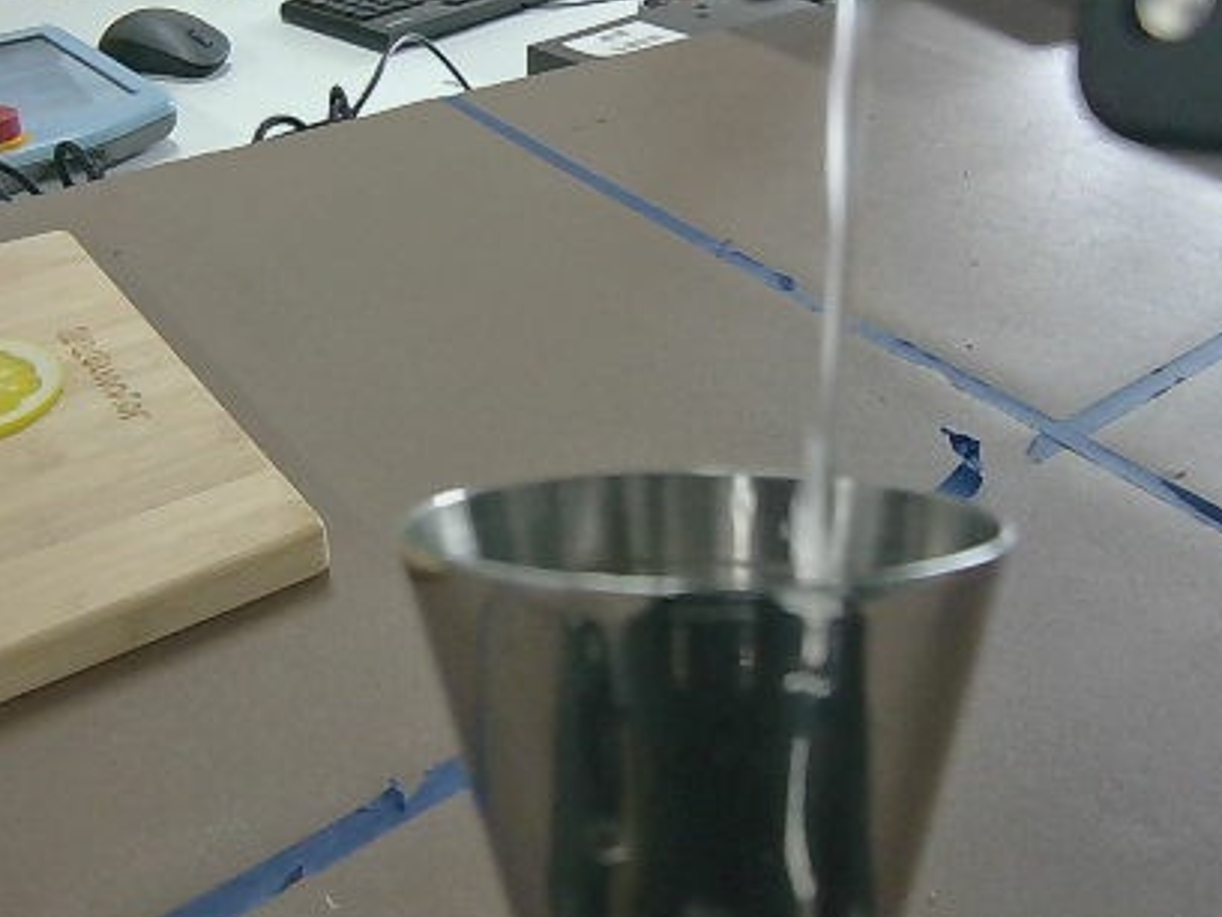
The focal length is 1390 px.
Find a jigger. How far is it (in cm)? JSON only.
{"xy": [708, 732], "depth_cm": 11.1}
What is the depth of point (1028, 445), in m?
0.48
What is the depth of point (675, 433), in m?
0.48
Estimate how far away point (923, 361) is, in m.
0.53
